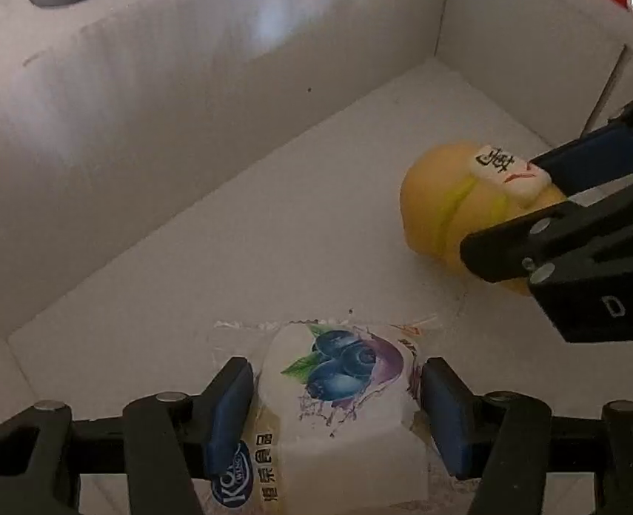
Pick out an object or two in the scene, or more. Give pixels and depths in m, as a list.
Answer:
- snack pack (342,410): 0.129 m
- white box (165,55): 0.181 m

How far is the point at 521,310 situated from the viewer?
22.4 cm

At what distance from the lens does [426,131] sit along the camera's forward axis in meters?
0.274

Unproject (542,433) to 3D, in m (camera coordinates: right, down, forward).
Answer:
(0.038, 0.030, 0.085)

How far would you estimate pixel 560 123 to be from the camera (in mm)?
254

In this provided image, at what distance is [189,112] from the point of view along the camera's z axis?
0.684 ft

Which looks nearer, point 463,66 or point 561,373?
point 561,373

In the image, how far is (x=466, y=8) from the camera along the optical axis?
0.258m

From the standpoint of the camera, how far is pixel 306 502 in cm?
11.9

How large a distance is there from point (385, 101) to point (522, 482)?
0.240 metres

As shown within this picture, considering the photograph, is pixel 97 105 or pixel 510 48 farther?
pixel 510 48

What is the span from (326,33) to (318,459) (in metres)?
0.179

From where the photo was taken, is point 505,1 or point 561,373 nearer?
point 561,373

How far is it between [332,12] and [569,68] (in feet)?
0.369

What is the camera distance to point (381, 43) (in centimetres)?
25.9

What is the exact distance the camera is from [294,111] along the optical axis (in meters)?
0.254

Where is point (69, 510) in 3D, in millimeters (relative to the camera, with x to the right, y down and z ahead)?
(-32, 33, 62)

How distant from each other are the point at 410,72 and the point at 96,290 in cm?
19.9
